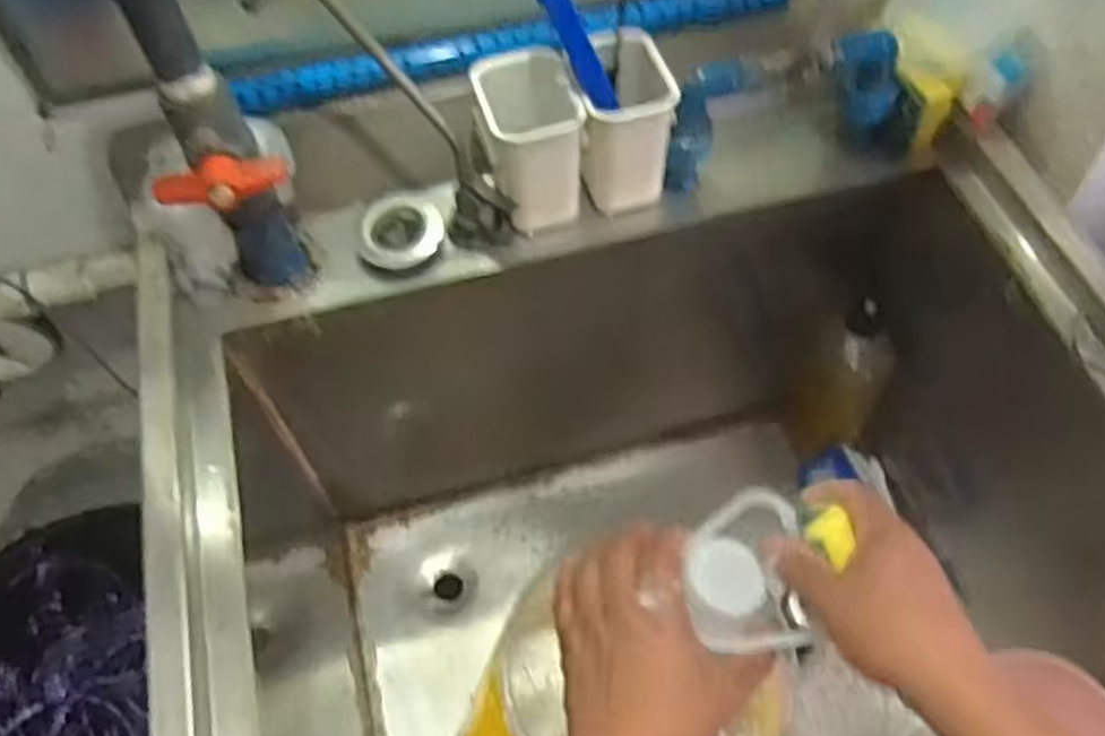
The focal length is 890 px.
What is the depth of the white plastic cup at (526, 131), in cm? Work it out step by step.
Edge pixels: (512, 51), (558, 229)
Real size ≈ 14.5 cm
Apparent size = √((558 - 512)² + (229 - 51)²) = 184 px
Depth = focal length · real size / apparent size = 890 · 14.5 / 184 = 70.1 cm
